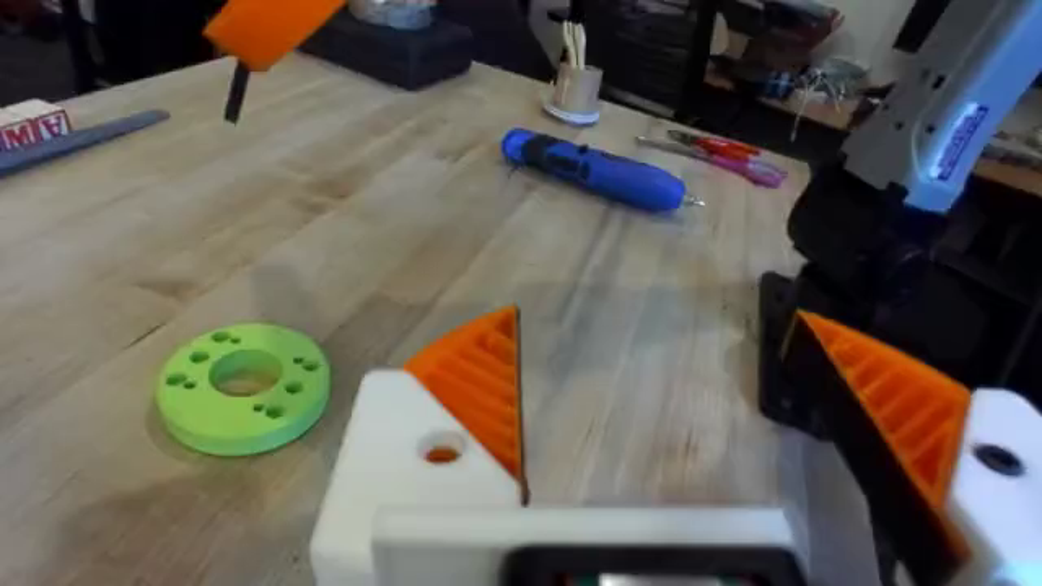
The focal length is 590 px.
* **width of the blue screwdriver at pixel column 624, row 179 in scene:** 42 mm
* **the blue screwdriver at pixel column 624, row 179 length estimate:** 208 mm
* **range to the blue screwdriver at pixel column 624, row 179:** 618 mm
